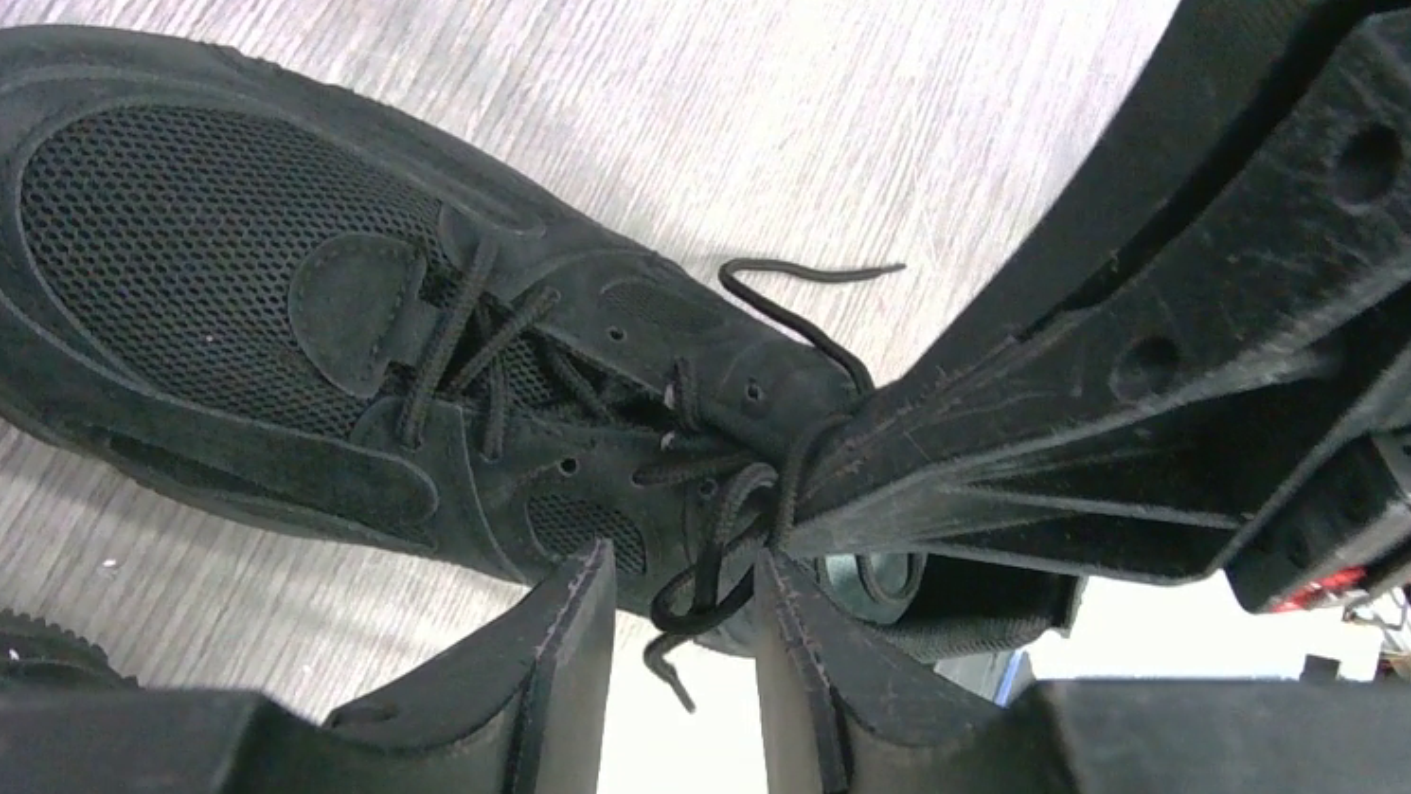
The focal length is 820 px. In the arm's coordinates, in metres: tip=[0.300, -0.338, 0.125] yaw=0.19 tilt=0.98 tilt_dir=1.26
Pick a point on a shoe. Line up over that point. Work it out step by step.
Shoe: at (243, 287)
Where the gripper would land: (463, 500)
Gap right in the image ~ -0.064 m
Gap up in the image ~ 0.047 m
Image right, in the arm's axes = (cos(yaw), sin(yaw)) = (cos(0.19), sin(0.19)) = (0.982, 0.189)
Image up, in the arm's axes = (-sin(yaw), cos(yaw)) = (-0.189, 0.982)
Move = gap right * image right + gap up * image up = -0.064 * (0.982, 0.189) + 0.047 * (-0.189, 0.982) = (-0.072, 0.034) m
Goal = tip + move = (0.300, -0.338) + (-0.072, 0.034) = (0.228, -0.304) m
Length of the move = sqrt((-0.072)**2 + 0.034**2) = 0.080 m
Already lined up (within 0.02 m)? 0.080 >= 0.02, so no
